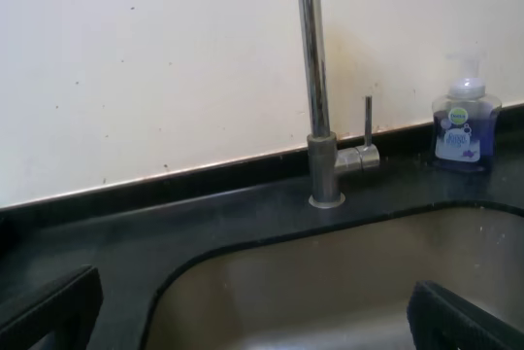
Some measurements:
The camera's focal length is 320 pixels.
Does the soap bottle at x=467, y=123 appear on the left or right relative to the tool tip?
Right.
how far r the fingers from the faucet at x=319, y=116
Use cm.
31.2 centimetres.
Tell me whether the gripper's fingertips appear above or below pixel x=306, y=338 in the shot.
Above.
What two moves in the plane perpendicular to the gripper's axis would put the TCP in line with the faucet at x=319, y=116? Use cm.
Right by 7.2 centimetres, then down by 3.8 centimetres.
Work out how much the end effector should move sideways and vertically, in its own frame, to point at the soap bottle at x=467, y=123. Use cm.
Right by 27.4 centimetres, then down by 5.8 centimetres.
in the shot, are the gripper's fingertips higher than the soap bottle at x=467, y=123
No.
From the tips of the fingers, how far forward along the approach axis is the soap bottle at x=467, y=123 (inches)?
13.3 inches.
